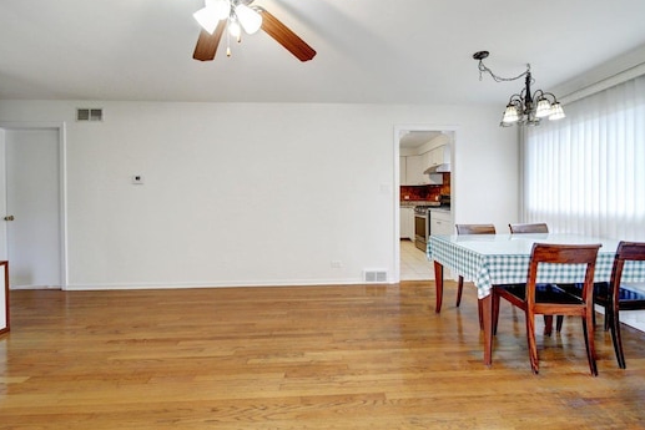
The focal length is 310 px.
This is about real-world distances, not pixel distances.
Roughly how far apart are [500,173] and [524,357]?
8.69 feet

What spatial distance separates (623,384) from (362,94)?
133 inches

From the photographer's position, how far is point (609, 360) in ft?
6.92

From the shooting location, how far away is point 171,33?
2.39 meters

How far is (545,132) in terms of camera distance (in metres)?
3.52

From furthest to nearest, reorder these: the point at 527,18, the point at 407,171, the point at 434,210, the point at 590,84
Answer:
1. the point at 407,171
2. the point at 434,210
3. the point at 590,84
4. the point at 527,18

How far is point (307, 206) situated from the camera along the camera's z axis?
4.16m

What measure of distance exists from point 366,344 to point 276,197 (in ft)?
7.51

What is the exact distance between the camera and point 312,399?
6.15ft

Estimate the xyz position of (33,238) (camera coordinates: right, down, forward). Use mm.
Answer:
(-3637, 281, 4306)

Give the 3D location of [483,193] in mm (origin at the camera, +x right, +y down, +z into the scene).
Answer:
(2226, -297, 4116)

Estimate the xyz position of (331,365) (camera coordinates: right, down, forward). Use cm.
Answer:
(7, 103, 221)

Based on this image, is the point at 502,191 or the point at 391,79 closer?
the point at 391,79

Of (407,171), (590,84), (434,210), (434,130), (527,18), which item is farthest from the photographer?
(407,171)

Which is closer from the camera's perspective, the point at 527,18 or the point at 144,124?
the point at 527,18

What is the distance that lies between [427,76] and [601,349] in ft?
9.15

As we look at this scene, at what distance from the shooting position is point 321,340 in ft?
8.51

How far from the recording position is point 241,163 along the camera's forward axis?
414 centimetres

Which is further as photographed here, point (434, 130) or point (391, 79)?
point (434, 130)

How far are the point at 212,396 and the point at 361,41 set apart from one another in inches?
105

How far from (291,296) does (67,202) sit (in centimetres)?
305

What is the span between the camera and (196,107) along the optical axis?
161 inches

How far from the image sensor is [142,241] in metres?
4.22
